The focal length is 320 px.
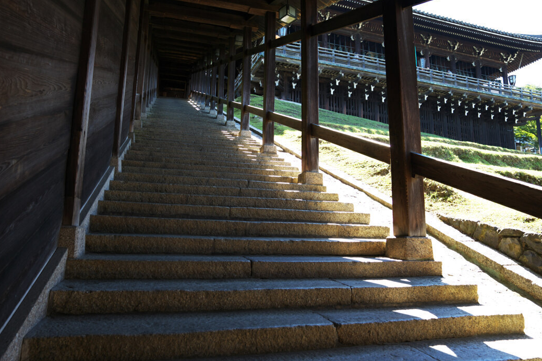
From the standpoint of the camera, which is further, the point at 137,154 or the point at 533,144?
the point at 533,144

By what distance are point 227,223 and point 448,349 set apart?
2.06m

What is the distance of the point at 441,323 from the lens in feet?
7.84

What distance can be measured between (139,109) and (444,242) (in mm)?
6666

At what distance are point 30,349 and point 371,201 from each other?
4461mm

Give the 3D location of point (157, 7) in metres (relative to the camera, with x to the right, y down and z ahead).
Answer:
(-2.82, -4.31, 7.70)

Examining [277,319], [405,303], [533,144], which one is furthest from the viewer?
[533,144]

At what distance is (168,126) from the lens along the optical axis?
796cm

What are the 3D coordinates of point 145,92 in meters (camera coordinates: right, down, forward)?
(-3.67, -2.57, 9.09)

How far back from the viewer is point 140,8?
6.22 metres

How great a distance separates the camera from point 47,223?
2066 millimetres

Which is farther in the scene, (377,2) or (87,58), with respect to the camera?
(377,2)

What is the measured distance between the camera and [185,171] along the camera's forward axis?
15.2 ft

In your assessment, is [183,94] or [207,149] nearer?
[207,149]

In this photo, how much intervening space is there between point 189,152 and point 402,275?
410 centimetres

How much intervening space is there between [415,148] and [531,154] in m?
11.4

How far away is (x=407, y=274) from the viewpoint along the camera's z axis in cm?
310

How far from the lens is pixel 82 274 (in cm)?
230

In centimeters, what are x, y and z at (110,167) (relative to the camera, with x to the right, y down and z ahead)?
(-199, -16, 387)

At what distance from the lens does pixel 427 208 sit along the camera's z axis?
16.6 feet

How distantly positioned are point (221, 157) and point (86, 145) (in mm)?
3198

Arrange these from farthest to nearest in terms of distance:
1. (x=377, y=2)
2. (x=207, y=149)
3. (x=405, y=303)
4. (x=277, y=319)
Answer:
(x=207, y=149) > (x=377, y=2) > (x=405, y=303) > (x=277, y=319)

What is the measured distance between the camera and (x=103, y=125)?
3338 mm
